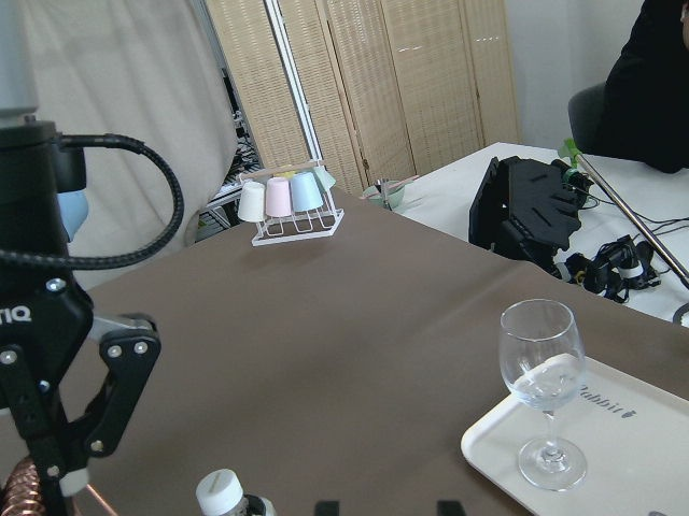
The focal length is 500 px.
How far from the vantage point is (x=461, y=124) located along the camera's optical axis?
95.05 inches

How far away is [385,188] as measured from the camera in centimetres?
146.0

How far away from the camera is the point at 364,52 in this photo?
199.6cm

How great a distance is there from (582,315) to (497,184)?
1.427ft

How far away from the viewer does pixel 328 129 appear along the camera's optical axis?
1.957 m

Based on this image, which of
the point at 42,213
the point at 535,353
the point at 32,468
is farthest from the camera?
the point at 535,353

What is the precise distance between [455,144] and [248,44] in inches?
43.72

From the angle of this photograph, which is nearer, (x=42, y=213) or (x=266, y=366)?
(x=42, y=213)

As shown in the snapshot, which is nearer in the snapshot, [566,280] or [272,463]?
[272,463]

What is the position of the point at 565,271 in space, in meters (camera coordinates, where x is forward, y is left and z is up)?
(0.969, -0.428, -0.029)

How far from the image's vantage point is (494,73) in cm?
245.5

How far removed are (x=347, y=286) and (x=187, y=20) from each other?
4.507ft

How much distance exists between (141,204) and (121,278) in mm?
615

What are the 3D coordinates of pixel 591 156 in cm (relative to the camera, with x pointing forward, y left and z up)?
(150.0, -74.1, 30.2)

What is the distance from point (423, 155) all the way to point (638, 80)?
1.164 m

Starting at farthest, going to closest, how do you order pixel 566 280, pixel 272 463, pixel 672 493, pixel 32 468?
1. pixel 566 280
2. pixel 272 463
3. pixel 672 493
4. pixel 32 468

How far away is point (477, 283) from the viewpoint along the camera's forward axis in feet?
2.893

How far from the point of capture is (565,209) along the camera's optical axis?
1.016 meters

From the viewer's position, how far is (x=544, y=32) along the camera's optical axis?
2.807 metres

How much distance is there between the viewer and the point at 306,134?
1470 millimetres

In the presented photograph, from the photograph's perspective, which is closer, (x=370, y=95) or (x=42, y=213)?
(x=42, y=213)

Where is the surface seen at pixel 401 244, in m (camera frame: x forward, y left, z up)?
(1.090, -0.121, 0.026)

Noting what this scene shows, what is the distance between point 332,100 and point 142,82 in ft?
2.253
